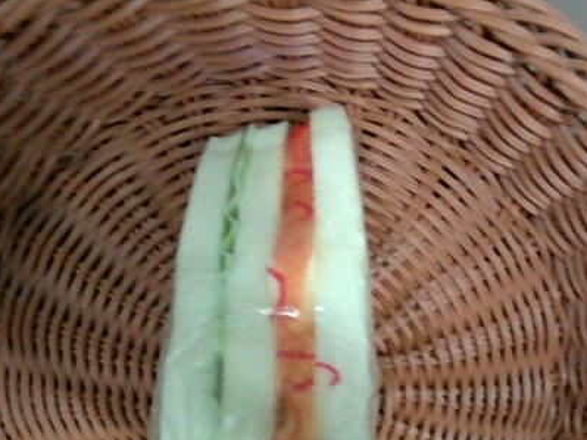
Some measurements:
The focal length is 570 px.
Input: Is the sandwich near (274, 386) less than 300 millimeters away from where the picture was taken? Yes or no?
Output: Yes.
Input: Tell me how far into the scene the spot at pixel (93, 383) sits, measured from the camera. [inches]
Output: 8.5 inches.
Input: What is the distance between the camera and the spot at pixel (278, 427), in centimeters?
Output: 12.2 centimeters.
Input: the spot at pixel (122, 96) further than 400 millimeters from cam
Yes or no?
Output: No.
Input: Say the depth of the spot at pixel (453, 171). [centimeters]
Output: 19.7 centimeters.
